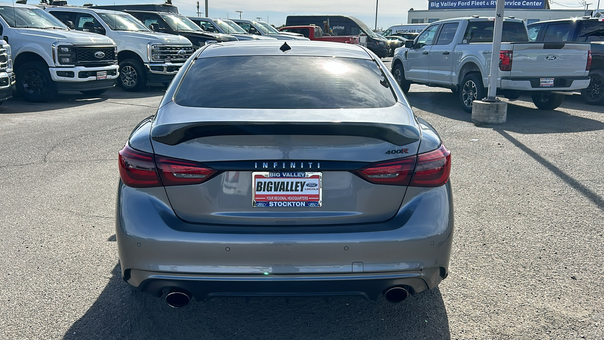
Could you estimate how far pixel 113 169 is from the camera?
669cm

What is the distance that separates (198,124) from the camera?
103 inches

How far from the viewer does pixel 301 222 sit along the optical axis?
2634mm

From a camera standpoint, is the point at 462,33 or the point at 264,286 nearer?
the point at 264,286

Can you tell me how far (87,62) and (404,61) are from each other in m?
7.84

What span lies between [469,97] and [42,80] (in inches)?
380

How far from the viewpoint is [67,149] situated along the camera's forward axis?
25.8 ft

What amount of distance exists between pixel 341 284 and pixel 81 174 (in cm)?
476

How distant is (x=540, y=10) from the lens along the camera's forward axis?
72739 millimetres

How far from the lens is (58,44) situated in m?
12.4

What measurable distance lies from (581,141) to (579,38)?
5.42 metres

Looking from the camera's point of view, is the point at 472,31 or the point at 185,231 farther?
the point at 472,31

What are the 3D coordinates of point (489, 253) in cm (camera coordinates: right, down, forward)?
(143, 64, 419)

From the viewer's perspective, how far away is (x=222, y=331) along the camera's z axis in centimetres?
307

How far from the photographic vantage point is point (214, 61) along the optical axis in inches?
145

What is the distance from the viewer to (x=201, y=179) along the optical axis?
259cm

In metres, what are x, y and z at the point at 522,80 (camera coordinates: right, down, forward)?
(4.09, -1.66, 10.14)

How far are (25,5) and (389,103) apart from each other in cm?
1343

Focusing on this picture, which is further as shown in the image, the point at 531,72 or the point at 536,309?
the point at 531,72

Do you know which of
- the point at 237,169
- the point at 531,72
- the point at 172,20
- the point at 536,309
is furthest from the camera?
the point at 172,20

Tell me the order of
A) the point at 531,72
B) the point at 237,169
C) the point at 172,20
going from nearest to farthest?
the point at 237,169 → the point at 531,72 → the point at 172,20

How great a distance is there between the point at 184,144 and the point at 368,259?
1.04m

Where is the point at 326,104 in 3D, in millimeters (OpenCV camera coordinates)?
(136, -367, 3084)
